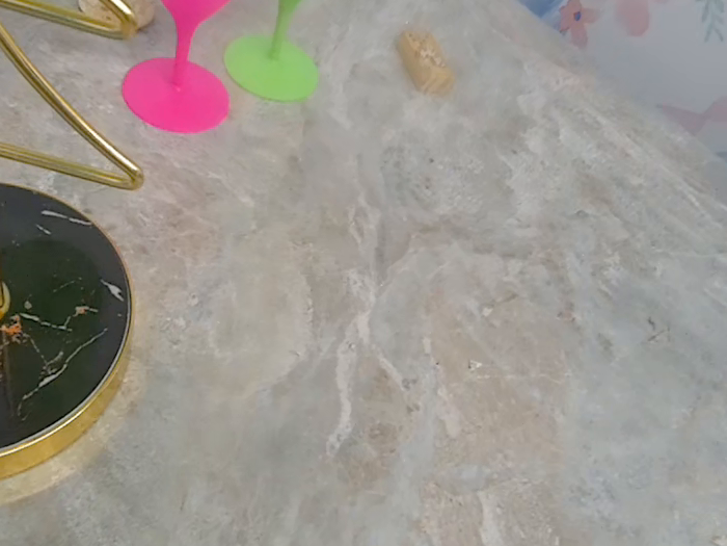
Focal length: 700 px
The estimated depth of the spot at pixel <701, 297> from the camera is 527 millimetres.
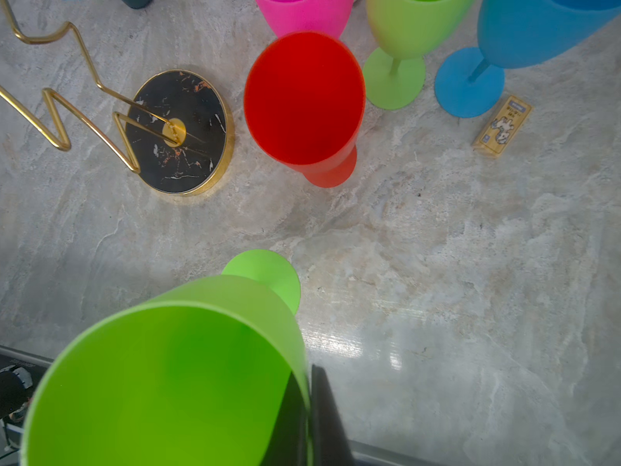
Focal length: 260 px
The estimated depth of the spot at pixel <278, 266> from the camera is 231 millimetres.
